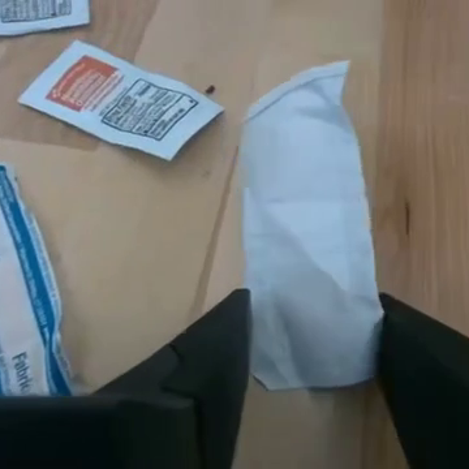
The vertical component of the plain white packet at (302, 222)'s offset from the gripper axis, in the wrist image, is 2.0 centimeters up.
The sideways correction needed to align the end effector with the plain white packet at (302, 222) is 0.2 centimeters left.
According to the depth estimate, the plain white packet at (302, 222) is 11.1 centimeters from the camera.
